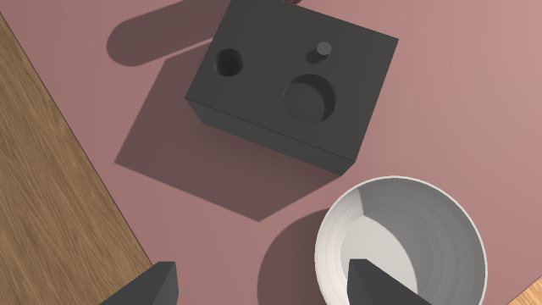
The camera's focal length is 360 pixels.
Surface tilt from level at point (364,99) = 0°
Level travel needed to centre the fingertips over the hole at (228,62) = 16.3 centimeters
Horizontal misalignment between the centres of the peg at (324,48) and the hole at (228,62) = 8.1 centimeters
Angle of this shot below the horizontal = 77°
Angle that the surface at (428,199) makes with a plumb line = 31°
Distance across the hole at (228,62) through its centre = 2.6 centimeters
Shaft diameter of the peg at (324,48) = 1.2 centimeters
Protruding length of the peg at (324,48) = 0.7 centimeters
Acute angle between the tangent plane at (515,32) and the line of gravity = 90°
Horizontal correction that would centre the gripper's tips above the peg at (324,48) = 17.2 centimeters
